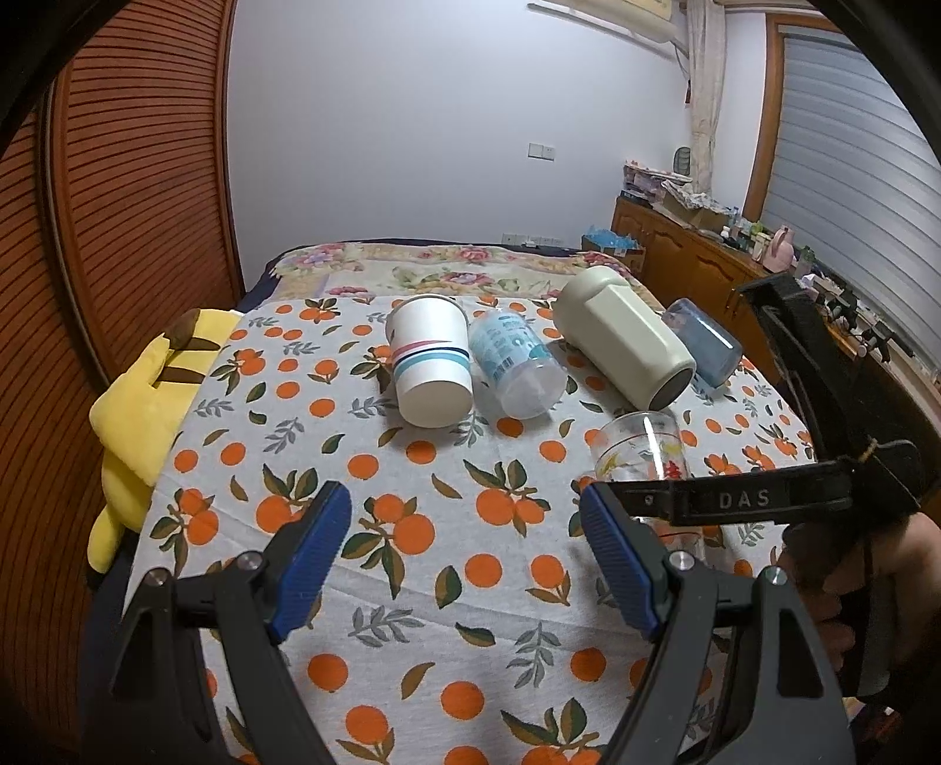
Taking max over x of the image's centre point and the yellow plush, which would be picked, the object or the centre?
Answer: The centre
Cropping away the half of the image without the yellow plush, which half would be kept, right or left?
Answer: Left
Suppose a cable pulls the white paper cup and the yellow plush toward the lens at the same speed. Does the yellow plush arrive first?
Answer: No
